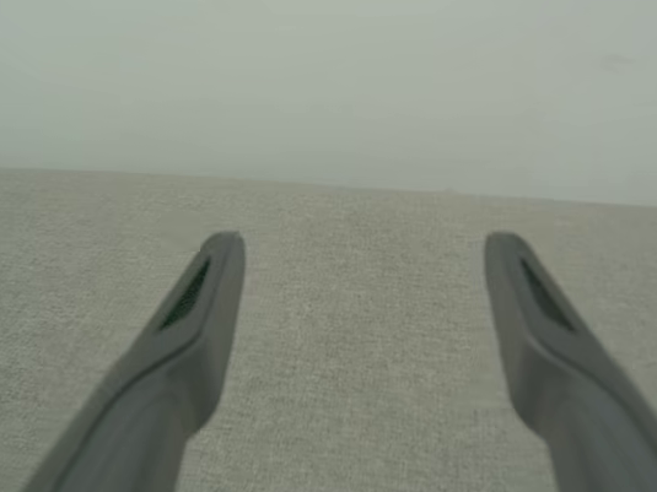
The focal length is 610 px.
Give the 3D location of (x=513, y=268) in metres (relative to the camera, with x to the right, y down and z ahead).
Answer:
(0.029, 0.003, 0.093)

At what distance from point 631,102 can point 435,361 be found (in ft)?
1.36

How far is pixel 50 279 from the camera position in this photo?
0.37 meters

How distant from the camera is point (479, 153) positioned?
2.051 ft

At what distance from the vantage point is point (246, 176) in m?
0.69

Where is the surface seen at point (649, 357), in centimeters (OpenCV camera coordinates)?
(16.5, 5.8, 30.2)

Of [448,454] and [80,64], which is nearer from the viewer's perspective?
[448,454]

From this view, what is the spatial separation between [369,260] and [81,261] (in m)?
0.18

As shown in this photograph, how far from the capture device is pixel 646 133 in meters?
0.58

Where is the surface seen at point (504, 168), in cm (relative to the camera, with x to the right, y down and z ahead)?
(18.8, -8.4, 62.9)

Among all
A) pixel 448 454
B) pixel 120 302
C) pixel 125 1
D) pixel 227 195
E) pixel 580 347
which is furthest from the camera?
pixel 125 1

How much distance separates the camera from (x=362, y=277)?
1.187ft

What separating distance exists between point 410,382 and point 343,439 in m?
0.05

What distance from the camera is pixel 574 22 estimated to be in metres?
0.54

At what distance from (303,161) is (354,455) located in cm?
45.0

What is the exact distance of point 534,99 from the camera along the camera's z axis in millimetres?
584

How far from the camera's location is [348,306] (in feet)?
1.11

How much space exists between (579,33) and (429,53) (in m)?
0.14

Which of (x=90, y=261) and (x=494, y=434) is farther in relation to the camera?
(x=90, y=261)

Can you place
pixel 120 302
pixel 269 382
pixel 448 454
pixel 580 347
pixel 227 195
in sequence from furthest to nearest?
pixel 227 195 → pixel 120 302 → pixel 269 382 → pixel 448 454 → pixel 580 347

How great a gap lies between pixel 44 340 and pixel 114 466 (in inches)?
11.28

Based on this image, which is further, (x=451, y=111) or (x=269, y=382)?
(x=451, y=111)

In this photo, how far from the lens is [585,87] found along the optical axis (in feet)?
1.86
